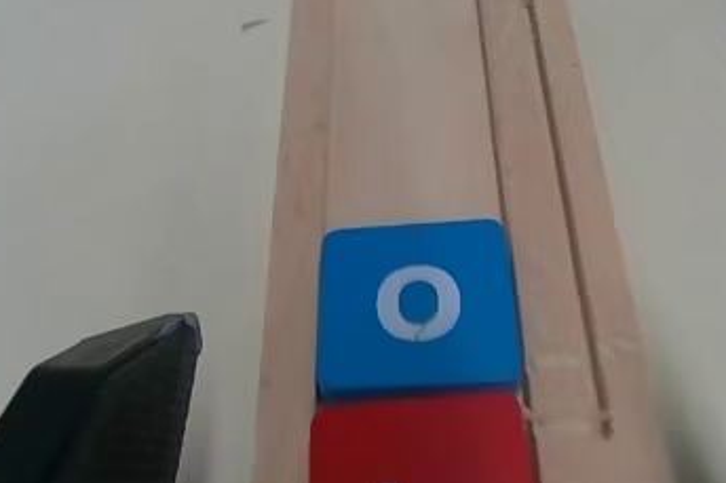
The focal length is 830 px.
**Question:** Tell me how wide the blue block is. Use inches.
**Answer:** 1.2 inches

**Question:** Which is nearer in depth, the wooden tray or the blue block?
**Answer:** The blue block

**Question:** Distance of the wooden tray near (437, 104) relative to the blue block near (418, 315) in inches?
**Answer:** 2.2 inches

